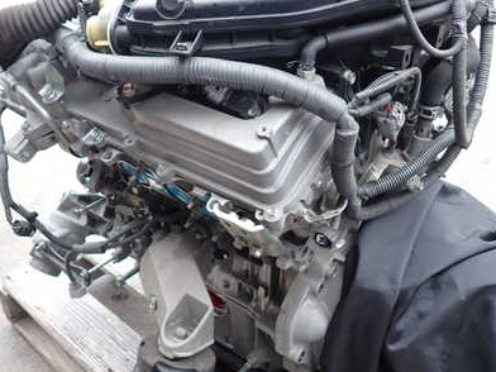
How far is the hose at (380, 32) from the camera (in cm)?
80.1
